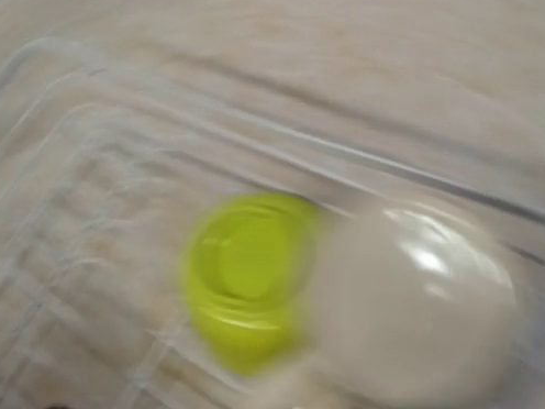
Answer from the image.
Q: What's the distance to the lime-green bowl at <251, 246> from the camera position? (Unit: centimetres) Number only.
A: 30.1
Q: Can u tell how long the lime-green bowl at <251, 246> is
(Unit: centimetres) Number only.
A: 10.2
